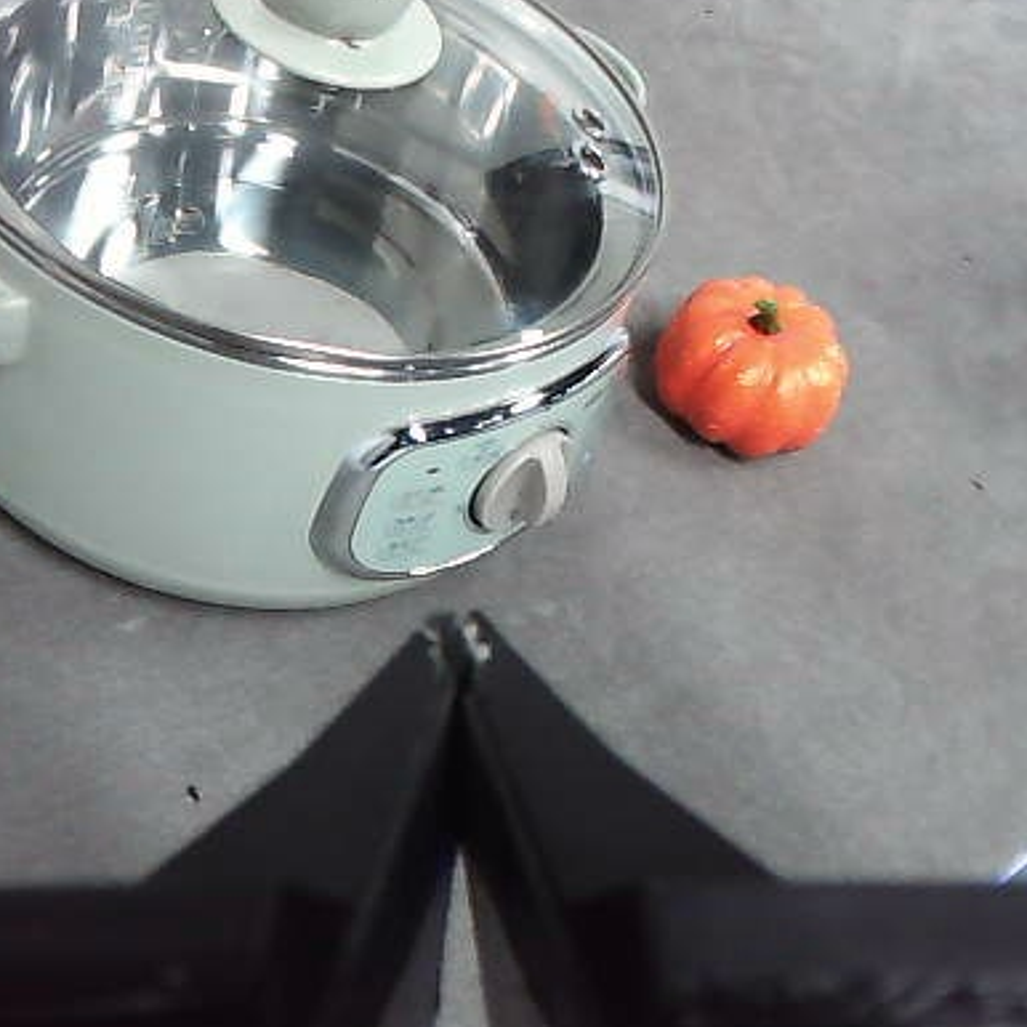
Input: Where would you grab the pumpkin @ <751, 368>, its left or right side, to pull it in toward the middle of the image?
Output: left
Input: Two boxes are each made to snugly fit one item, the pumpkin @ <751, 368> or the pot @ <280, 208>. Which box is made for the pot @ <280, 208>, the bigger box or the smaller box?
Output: the bigger box
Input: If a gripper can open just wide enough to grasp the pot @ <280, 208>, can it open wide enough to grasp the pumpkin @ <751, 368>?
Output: yes
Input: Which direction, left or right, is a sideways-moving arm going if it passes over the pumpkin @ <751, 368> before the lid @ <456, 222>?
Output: left
